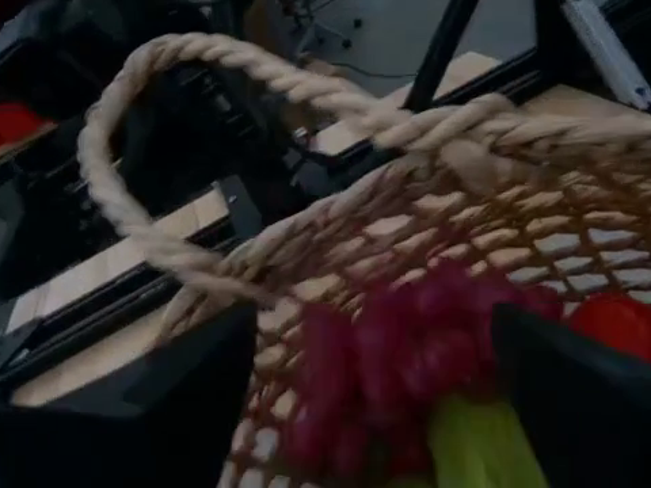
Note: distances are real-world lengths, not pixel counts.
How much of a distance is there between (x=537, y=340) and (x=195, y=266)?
11.9 cm

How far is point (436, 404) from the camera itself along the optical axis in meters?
0.17

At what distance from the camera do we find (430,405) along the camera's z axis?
0.17 m

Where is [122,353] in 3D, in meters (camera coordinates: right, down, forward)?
(-0.211, 0.114, 0.463)

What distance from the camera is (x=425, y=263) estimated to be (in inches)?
8.64

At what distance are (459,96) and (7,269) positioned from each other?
1.582 ft

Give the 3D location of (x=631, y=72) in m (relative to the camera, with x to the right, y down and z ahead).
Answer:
(0.311, -0.175, 0.431)

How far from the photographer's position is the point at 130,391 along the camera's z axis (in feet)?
0.20

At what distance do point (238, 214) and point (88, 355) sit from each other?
22.1cm

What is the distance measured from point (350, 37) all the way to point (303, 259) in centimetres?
337.2

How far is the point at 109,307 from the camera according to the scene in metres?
0.51

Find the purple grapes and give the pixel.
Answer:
(381,354)

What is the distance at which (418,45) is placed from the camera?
2.74 meters

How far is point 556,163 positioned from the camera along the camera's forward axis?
5.19 inches

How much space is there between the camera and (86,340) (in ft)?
1.61

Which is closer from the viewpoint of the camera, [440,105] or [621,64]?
[621,64]

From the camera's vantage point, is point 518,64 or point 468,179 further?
point 518,64

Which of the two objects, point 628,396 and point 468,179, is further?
point 468,179
